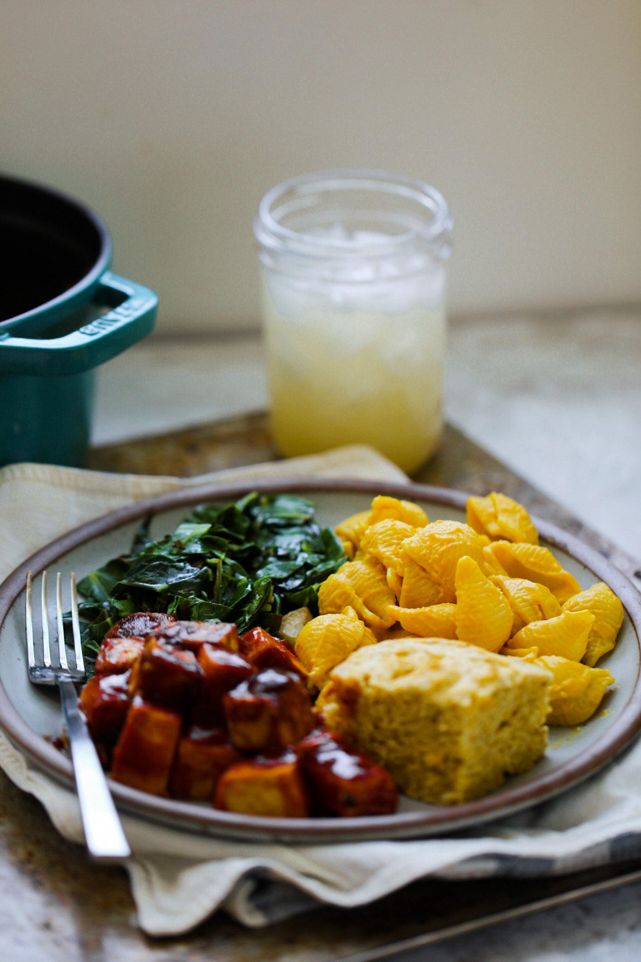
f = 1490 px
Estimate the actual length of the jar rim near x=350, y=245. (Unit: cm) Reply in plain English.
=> About 9.0 cm, I think.
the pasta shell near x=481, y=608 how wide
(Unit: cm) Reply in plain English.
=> About 1.9 cm across.
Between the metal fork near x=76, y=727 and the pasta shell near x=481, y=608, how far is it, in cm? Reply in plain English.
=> Around 14.6 cm.
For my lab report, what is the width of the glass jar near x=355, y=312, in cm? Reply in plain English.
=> I'd estimate 8.3 cm.
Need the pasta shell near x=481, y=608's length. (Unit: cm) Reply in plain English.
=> Approximately 3.4 cm.
